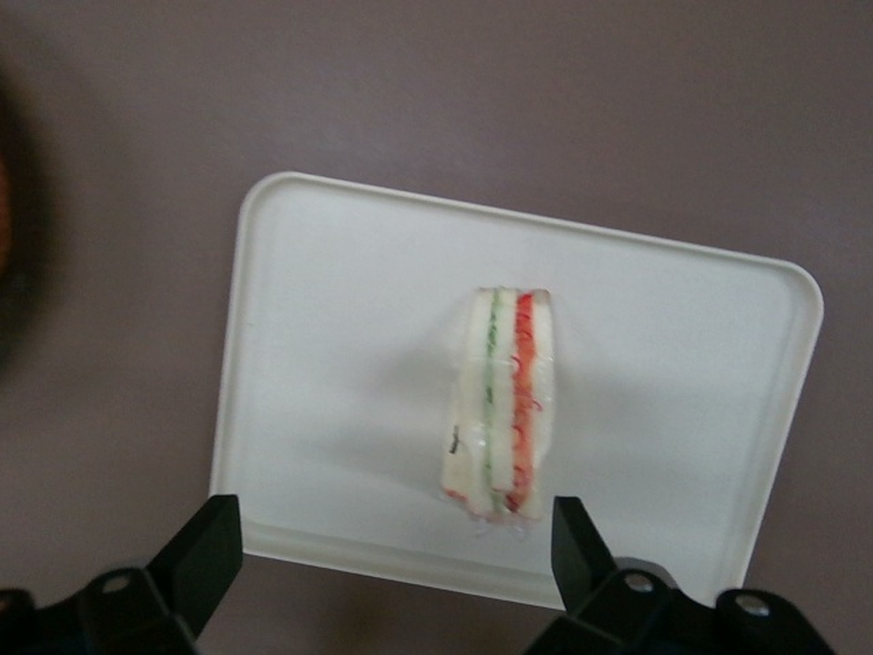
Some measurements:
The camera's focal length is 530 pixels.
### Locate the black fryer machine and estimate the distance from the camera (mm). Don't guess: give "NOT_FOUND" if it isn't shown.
NOT_FOUND

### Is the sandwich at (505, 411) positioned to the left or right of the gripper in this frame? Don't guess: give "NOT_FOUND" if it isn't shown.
Right for the sandwich at (505, 411).

